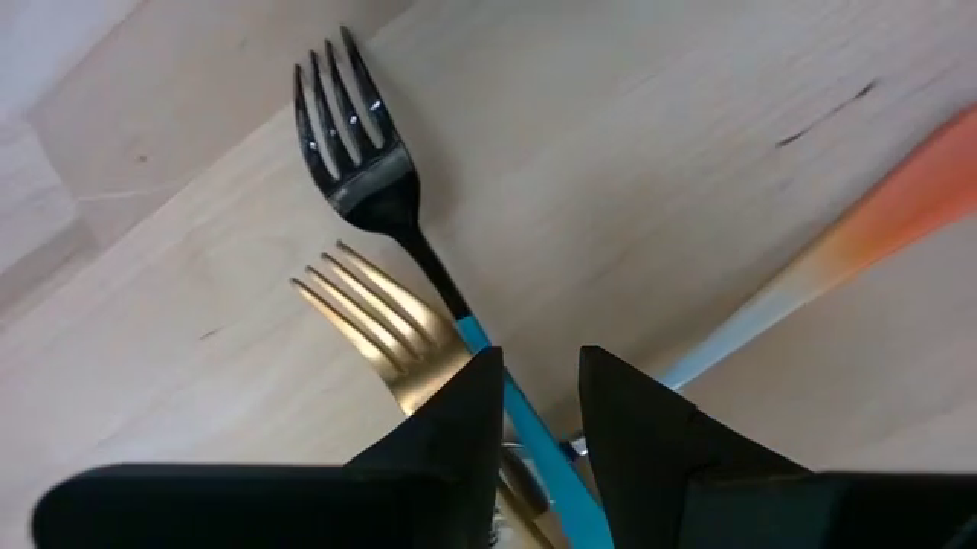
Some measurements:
### To switch this shot from landscape to portrait, suppose you rotate it a quarter turn to the left, counterclockwise. Would the blue-handled fork at [371, 189] then sit above or below the blue handle at [577, 510]?
below

### With pixel rows counted downward from the top edge, which has the larger row number, the gold fork at [405, 337] or the blue handle at [577, 510]?
the blue handle

### To increase the gap between the blue handle at [577, 510] and the gold fork at [405, 337] by moving only the blue handle at [577, 510], do I sweep it left or right in the image?
right

